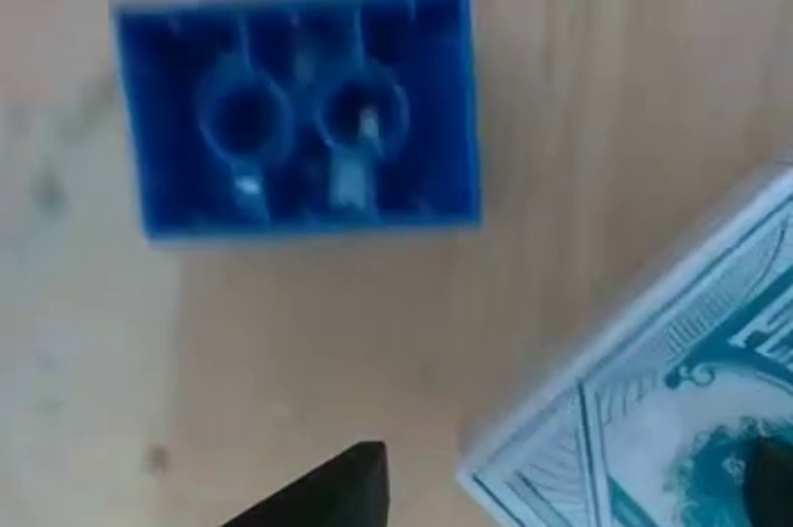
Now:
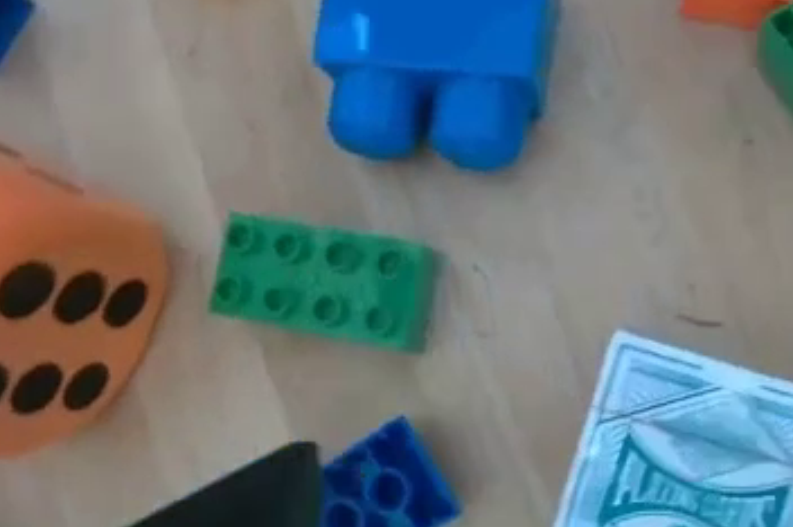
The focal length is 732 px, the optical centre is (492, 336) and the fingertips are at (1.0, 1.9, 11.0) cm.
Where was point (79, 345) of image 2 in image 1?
out of view
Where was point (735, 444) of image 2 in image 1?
out of view
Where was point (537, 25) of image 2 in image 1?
out of view
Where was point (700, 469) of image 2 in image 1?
out of view
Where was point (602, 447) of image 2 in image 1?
[770, 240]
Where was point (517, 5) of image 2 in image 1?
out of view
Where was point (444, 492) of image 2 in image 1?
[471, 166]
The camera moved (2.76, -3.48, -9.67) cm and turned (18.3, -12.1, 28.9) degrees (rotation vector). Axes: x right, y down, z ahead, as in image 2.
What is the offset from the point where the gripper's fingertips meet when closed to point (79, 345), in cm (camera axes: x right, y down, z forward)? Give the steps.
In image 1: out of view, so can't triangulate
Estimated depth ≈ 21.3 cm
Right of the camera = (x - centre x) · depth / focal length = (79 - 492) · 21.3 / 732 = -12.0 cm
Down from the camera = (y - centre y) · depth / focal length = (345 - 336) · 21.3 / 732 = 0.3 cm
From the fingertips = (right, down, depth) - fingertips = (-12.0, 0.3, 21.3) - (1.0, 1.9, 11.0) = (-13.0, -1.6, 10.3) cm
Would the fingertips close on that exact spot? no
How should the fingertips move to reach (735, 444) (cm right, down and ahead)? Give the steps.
In image 1: out of view, so can't triangulate
Estimated depth ≈ 18.7 cm
Right of the camera = (x - centre x) · depth / focal length = (735 - 492) · 18.7 / 732 = 6.2 cm
Down from the camera = (y - centre y) · depth / focal length = (444 - 336) · 18.7 / 732 = 2.8 cm
From the fingertips = (right, down, depth) - fingertips = (6.2, 2.8, 18.7) - (1.0, 1.9, 11.0) = (5.2, 0.9, 7.7) cm
Would the fingertips close on that exact spot? no
